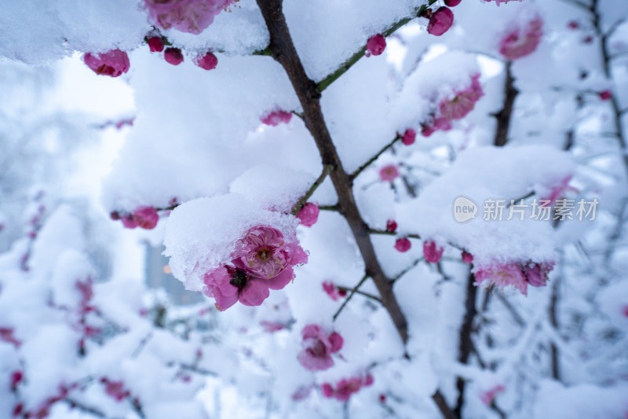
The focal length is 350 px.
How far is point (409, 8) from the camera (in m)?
0.17
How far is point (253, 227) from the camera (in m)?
0.15
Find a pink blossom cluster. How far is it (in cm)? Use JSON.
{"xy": [254, 268], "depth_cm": 14.7}
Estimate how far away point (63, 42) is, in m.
0.16
